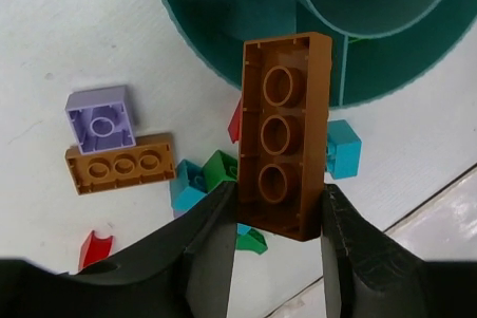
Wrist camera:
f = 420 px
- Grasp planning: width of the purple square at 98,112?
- I'd say 34 millimetres.
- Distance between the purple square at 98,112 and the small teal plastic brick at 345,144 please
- My estimate is 161 millimetres.
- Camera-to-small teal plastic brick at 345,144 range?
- I'd say 294 millimetres.
